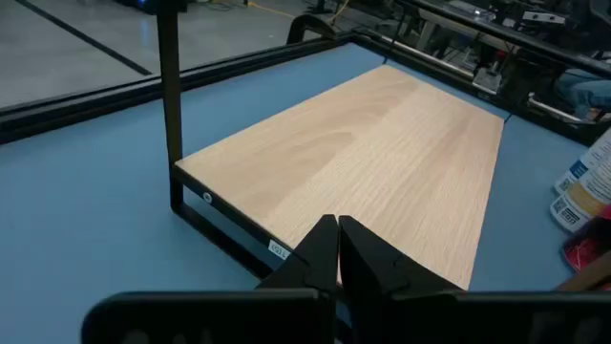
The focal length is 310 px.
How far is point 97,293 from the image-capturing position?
0.171 meters

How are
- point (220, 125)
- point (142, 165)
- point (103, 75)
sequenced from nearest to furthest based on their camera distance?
point (142, 165), point (220, 125), point (103, 75)

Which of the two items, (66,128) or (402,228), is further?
(66,128)

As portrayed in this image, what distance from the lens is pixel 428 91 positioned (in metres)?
0.461

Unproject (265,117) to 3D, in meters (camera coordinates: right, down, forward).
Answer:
(-0.050, -0.068, 0.363)

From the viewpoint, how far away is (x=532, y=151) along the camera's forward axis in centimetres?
50.7

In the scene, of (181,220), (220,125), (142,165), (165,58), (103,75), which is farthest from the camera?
(103,75)

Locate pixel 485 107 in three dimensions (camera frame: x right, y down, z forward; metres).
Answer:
(0.359, -0.136, 0.621)

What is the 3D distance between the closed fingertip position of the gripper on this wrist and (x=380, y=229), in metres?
0.105

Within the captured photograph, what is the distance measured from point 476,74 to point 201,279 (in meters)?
0.699

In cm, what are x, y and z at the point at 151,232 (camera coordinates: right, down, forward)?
(-10.8, 4.0, 21.1)

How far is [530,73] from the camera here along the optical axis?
0.595 m

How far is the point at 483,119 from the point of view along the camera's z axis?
42.6 centimetres

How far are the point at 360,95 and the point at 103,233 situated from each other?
0.987ft

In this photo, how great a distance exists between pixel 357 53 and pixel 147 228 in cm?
60.0

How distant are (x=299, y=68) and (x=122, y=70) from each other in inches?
73.77

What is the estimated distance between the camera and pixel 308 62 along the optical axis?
1.822ft

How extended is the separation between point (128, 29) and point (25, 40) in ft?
2.271

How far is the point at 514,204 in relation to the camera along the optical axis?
361 mm

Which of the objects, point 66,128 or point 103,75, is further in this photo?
point 103,75

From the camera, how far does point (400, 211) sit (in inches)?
8.89

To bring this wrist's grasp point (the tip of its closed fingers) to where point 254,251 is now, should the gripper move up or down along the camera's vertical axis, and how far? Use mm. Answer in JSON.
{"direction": "down", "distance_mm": 36}

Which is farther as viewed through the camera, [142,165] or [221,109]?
[221,109]

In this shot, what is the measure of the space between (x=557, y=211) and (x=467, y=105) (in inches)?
7.17

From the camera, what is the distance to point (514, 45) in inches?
23.21

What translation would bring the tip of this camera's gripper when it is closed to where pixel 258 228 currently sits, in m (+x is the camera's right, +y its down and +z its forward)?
(-0.040, 0.013, 0.077)

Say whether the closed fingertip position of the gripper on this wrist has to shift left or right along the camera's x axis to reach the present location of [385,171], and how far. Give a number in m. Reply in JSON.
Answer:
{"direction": "right", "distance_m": 0.055}
